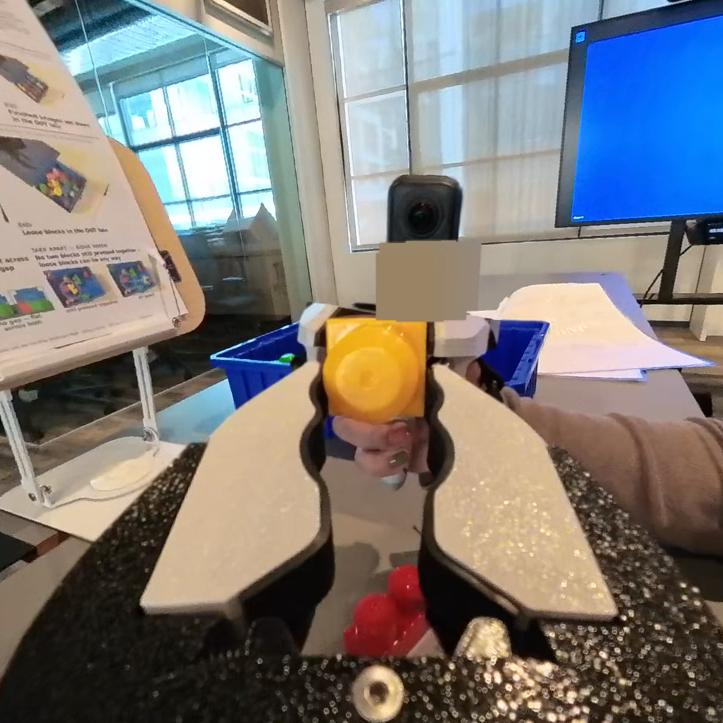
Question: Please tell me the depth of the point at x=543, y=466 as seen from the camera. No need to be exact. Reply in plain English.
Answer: The point at x=543, y=466 sits 3 inches from the camera.

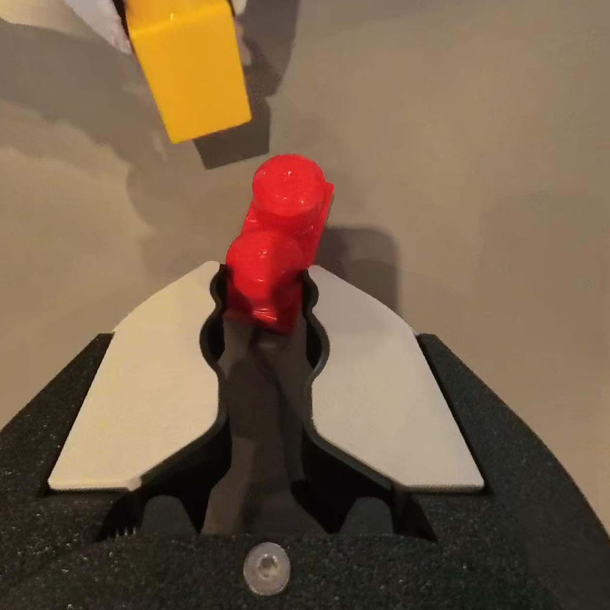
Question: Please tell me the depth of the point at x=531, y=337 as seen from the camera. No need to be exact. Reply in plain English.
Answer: The point at x=531, y=337 sits 7 inches from the camera.

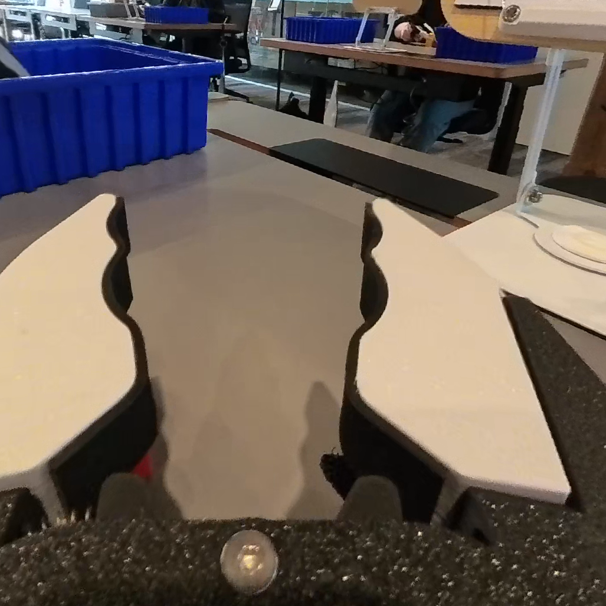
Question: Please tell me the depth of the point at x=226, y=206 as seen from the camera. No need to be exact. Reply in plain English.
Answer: The point at x=226, y=206 sits 16 inches from the camera.

